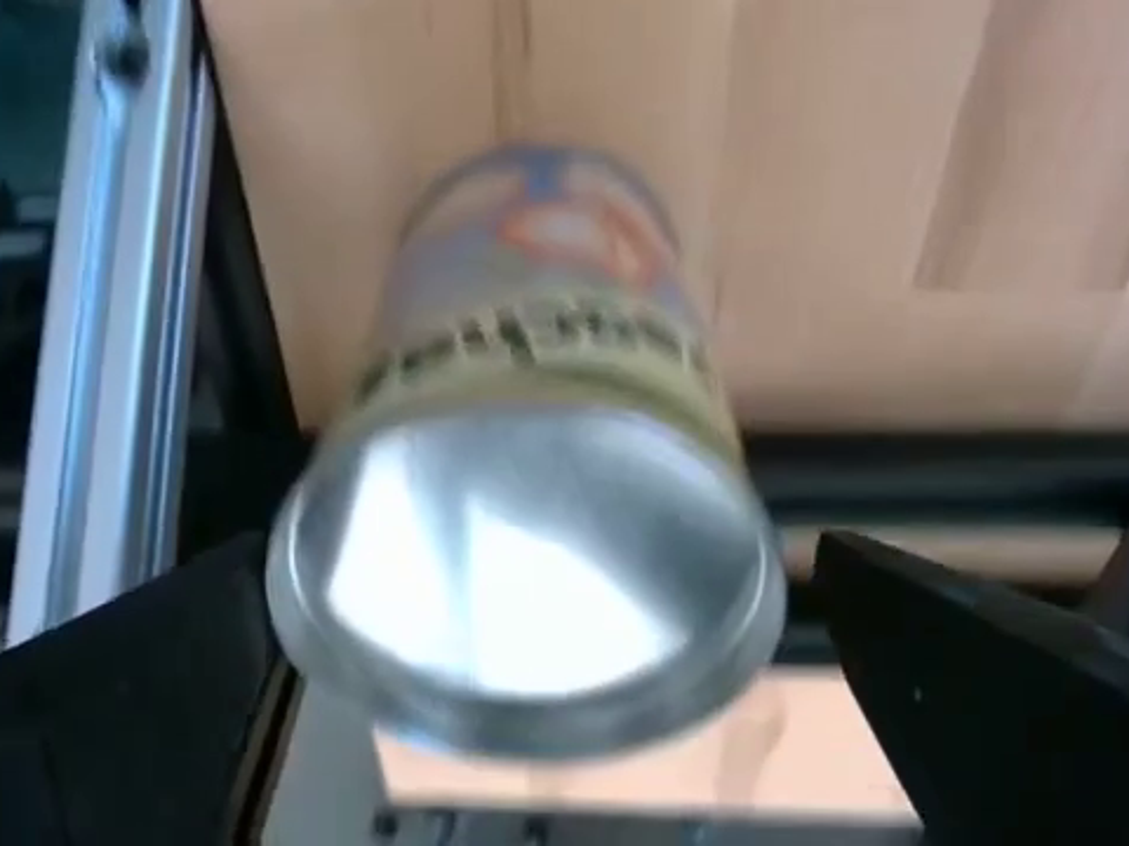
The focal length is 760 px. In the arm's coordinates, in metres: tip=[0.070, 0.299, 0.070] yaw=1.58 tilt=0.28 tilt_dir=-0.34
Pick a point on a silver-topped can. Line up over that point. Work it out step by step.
Silver-topped can: at (528, 565)
Going straight down, the gripper lands at: (564, 554)
Error right in the picture ≈ -0.005 m
Error up in the picture ≈ 0.003 m
Picture right, in the arm's axes = (cos(yaw), sin(yaw)) = (cos(1.58), sin(1.58)) = (-0.009, 1.000)
Picture up, in the arm's axes = (-sin(yaw), cos(yaw)) = (-1.000, -0.009)
Move = error right × picture right + error up × picture up = -0.005 × (-0.009, 1.000) + 0.003 × (-1.000, -0.009) = (-0.003, -0.005) m
Goal = tip + move = (0.070, 0.299) + (-0.003, -0.005) = (0.067, 0.294) m
Distance to move = √((-0.003)² + (-0.005)²) = 0.006 m
Lined up already (within 0.02 m)? 0.006 < 0.02, so yes
